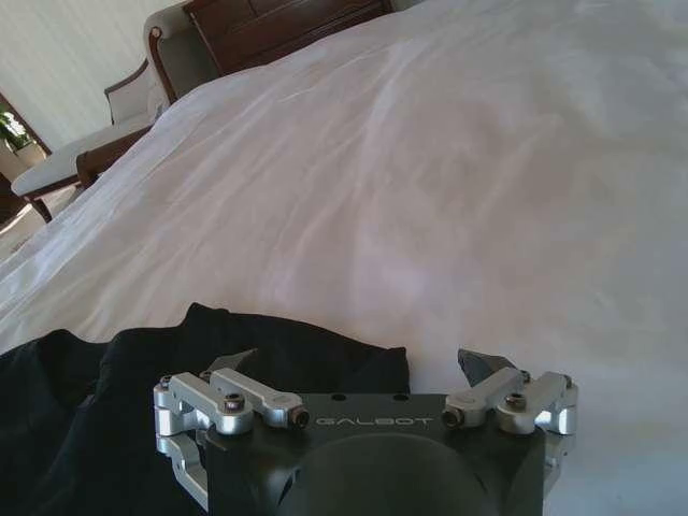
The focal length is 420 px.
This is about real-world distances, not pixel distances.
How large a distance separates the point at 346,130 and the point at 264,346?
320 millimetres

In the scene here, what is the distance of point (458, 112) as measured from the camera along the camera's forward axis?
41.1 cm

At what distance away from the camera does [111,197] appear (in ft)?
2.195

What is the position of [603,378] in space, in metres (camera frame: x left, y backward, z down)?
(-0.117, -0.184, 0.052)

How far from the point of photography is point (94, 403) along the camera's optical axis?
10.90 inches

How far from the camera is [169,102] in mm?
2581

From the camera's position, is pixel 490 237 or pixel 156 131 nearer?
pixel 490 237

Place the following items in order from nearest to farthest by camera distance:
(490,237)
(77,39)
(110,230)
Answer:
1. (490,237)
2. (110,230)
3. (77,39)

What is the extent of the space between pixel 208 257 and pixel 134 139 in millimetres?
1225

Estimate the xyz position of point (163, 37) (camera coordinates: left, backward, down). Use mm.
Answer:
(990, -2363, -1272)

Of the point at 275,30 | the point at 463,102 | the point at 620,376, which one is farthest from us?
the point at 275,30

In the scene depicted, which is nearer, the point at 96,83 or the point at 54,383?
the point at 54,383

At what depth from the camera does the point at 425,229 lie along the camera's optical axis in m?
0.304

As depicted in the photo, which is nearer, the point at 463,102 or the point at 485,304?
the point at 485,304

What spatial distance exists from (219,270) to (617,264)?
293 millimetres

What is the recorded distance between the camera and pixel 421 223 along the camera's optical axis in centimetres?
31.0

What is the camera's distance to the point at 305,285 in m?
0.311

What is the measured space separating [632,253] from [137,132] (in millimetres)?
1528

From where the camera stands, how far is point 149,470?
24.1 centimetres

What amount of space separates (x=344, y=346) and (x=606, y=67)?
347 millimetres

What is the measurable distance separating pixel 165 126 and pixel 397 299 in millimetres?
952

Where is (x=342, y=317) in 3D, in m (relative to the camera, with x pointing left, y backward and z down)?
(-0.002, -0.276, 0.037)

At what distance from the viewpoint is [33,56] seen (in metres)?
3.298
